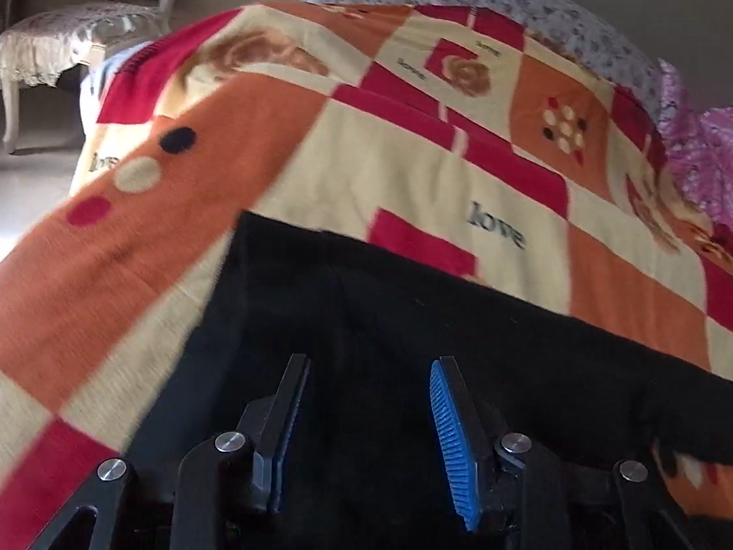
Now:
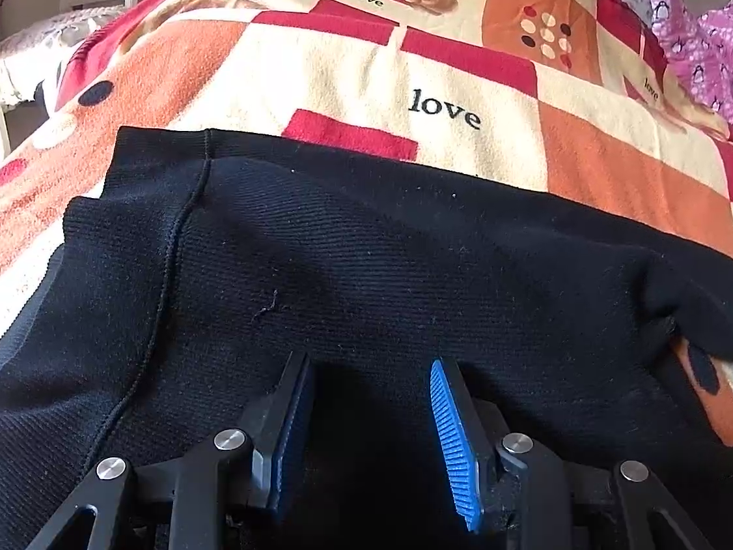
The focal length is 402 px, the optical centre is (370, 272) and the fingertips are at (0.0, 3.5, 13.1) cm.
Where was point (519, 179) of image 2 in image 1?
[550, 300]
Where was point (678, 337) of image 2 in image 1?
[653, 437]
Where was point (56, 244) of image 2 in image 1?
[185, 323]
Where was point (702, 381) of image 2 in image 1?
[665, 468]
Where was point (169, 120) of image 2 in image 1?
[260, 194]
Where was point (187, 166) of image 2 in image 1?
[316, 271]
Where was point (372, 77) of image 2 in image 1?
[440, 184]
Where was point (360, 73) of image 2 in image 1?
[431, 179]
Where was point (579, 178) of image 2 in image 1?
[593, 299]
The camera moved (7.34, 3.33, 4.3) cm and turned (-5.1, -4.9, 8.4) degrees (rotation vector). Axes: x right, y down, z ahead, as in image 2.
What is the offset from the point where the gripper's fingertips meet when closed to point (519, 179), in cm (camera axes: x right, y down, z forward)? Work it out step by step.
In image 1: (550, 300)
Lens distortion: too large to triangulate
Depth ≈ 24.5 cm
Right of the camera ≈ 9.7 cm
Down from the camera ≈ -6.1 cm
Offset = (right, down, depth) - fingertips = (9.7, -6.1, 24.5) - (0.0, 3.5, 13.1) = (9.7, -9.6, 11.4) cm
If I closed now, would that point be between the fingertips? no
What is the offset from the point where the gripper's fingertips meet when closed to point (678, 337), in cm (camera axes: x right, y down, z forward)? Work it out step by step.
In image 1: (653, 437)
Lens distortion: too large to triangulate
Depth ≈ 15.4 cm
Right of the camera ≈ 15.3 cm
Down from the camera ≈ 3.2 cm
Offset = (right, down, depth) - fingertips = (15.3, 3.2, 15.4) - (0.0, 3.5, 13.1) = (15.3, -0.3, 2.3) cm
If I closed now, would that point be between the fingertips? no
